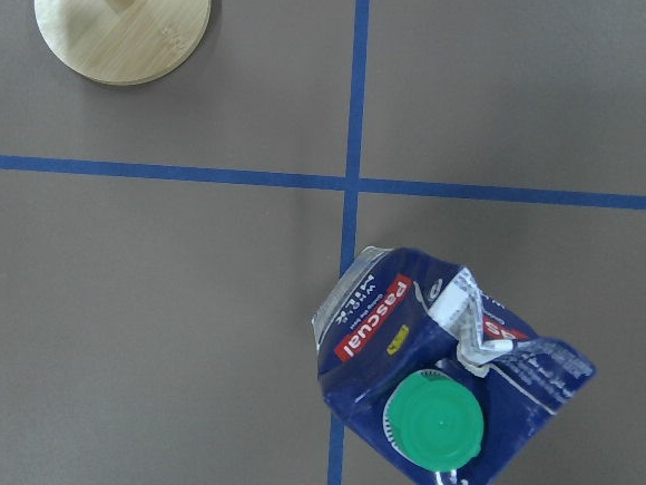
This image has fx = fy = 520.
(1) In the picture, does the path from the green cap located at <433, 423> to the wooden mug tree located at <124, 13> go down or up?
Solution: up
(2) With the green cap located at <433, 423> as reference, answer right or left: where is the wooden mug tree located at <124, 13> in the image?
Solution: left
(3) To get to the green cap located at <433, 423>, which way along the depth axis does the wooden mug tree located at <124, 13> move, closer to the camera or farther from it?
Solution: closer
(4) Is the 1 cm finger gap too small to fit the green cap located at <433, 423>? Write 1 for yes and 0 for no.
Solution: 1
